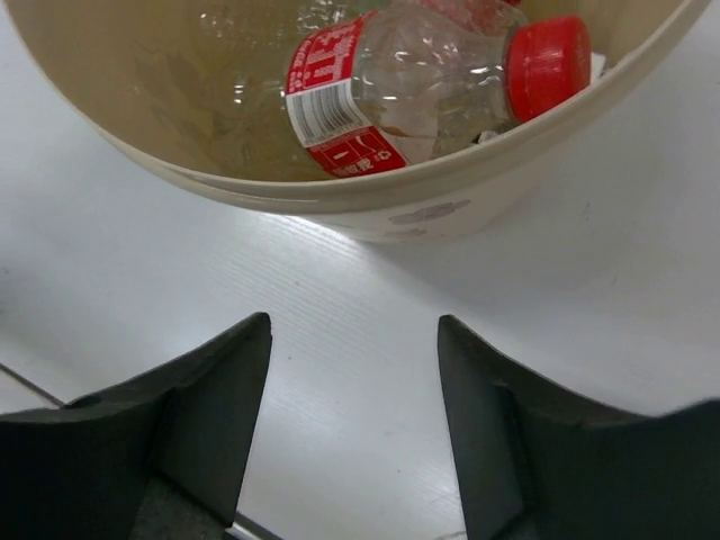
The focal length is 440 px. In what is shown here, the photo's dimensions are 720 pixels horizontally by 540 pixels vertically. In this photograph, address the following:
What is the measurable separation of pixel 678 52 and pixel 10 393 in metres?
0.645

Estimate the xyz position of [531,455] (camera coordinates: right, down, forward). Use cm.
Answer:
(2.3, 2.6, 6.1)

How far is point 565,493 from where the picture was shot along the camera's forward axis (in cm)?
5.7

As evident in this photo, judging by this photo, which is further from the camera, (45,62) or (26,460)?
(45,62)

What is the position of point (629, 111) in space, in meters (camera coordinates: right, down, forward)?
(0.193, -0.115, 0.326)

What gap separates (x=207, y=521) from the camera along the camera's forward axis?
0.091 metres

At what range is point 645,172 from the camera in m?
0.321

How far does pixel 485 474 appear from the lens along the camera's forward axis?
0.086 metres

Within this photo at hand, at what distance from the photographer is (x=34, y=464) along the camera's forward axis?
0.160 feet

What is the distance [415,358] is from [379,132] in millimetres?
226

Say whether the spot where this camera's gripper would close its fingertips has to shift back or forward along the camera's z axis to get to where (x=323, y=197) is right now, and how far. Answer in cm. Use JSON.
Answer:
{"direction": "back", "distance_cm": 2.9}

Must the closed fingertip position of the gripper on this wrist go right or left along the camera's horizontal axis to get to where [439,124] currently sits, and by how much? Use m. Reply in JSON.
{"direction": "right", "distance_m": 0.029}

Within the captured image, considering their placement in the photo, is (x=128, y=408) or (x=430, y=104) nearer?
(x=128, y=408)

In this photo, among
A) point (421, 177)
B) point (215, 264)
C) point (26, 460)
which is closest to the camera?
point (26, 460)

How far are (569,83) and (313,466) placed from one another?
0.332 m

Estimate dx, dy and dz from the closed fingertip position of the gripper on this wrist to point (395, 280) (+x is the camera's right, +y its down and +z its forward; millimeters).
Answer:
(26, -8, 204)

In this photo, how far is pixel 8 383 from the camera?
420 mm

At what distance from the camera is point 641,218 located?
32.0 centimetres

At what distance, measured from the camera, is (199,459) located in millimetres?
87

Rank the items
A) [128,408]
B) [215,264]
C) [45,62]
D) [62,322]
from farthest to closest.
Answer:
[62,322] > [215,264] > [45,62] > [128,408]

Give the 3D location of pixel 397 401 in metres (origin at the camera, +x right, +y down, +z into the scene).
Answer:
(0.022, 0.105, 0.347)

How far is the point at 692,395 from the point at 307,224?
31.2 centimetres

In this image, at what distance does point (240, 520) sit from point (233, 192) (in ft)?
1.119

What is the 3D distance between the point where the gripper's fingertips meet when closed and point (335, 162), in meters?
0.065

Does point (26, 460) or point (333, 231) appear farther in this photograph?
point (333, 231)

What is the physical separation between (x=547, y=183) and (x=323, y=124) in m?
0.234

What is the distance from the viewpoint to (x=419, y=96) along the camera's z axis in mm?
144
